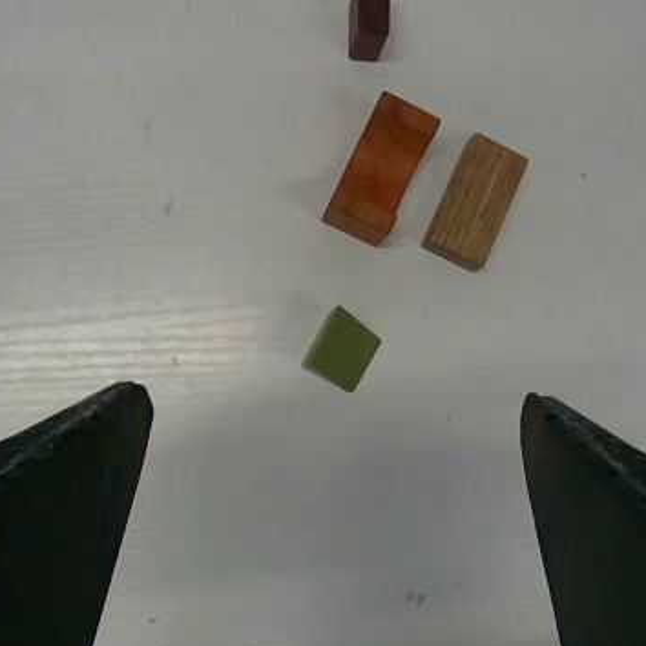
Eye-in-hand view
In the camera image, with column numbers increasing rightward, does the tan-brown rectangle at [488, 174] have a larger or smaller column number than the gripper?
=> larger
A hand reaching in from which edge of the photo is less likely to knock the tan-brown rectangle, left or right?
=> left
